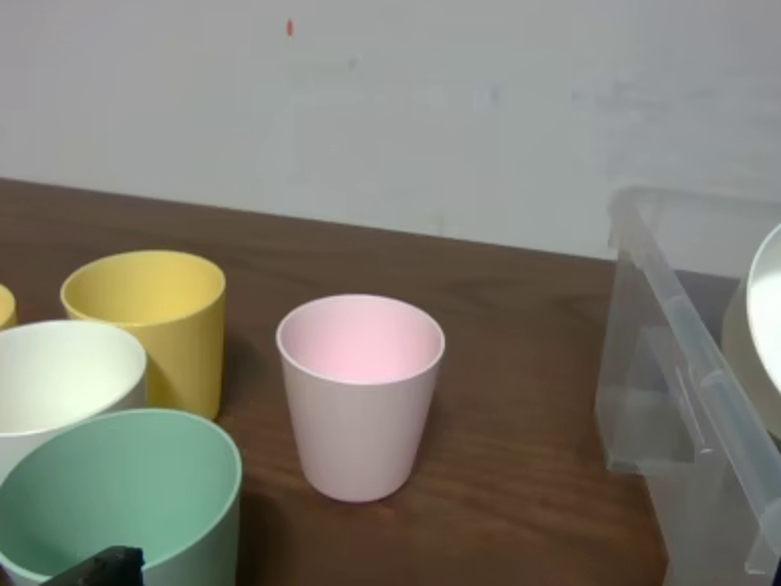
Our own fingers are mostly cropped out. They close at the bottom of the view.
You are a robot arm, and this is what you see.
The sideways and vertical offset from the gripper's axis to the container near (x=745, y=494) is 7.7 cm right and 3.6 cm down.
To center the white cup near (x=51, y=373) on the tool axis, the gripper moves 17.8 cm left and 6.7 cm down.
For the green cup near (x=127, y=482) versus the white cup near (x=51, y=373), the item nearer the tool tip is the green cup.
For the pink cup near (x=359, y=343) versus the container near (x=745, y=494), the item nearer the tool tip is the container.
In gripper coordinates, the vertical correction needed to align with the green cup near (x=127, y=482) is 8.7 cm down.
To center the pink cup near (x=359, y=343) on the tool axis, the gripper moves 4.6 cm left and 7.7 cm down.
